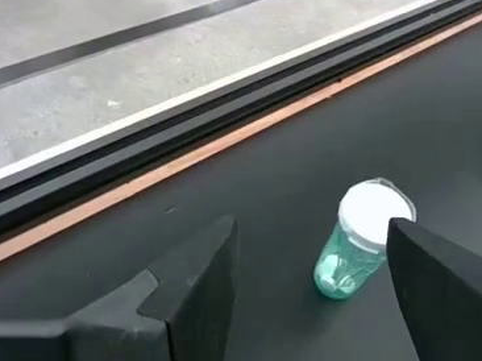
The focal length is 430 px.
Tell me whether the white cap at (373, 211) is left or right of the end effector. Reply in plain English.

From the hand's current position, the white cap at (373, 211) is to the right.

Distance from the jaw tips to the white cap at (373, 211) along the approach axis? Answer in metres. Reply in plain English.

The remaining forward travel before the fingers are even with the white cap at (373, 211) is 0.046 metres.

